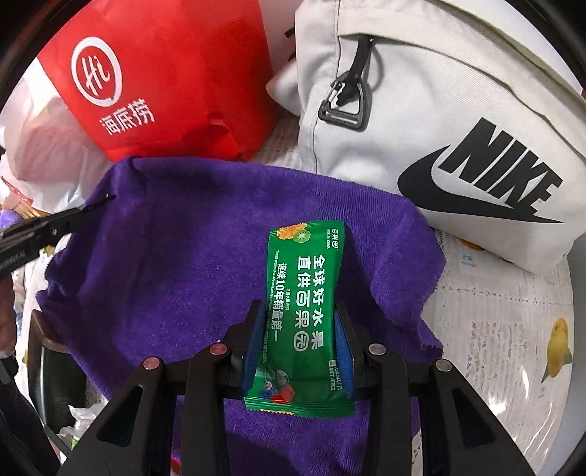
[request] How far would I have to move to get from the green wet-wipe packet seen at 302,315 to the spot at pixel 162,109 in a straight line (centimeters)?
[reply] roughly 18.7 centimeters
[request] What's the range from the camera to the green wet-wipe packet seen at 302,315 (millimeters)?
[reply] roughly 112 millimeters
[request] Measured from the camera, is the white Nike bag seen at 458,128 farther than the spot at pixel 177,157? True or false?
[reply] false
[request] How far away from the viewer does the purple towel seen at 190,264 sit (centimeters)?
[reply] roughly 16.5 centimeters
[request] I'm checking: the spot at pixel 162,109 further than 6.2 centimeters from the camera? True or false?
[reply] true
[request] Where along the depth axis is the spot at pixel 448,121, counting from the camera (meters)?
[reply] roughly 0.087 meters
